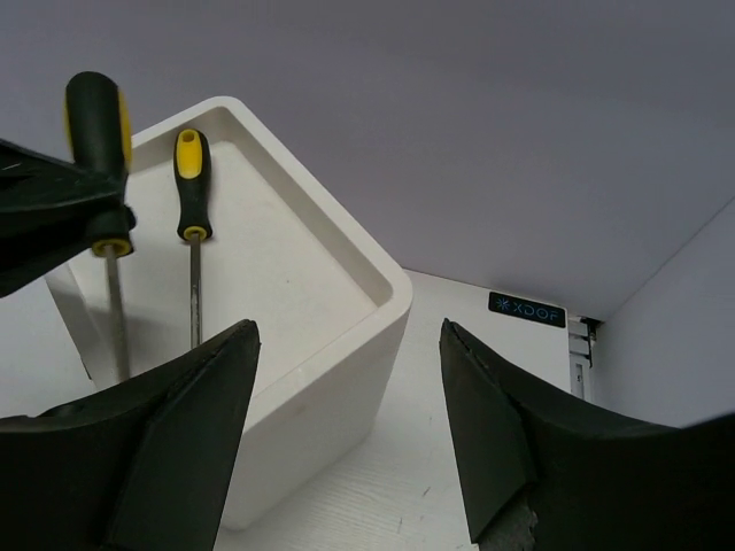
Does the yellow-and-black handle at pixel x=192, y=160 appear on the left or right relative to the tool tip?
Left.
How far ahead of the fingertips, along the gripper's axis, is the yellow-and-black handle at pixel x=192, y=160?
0.224 m.
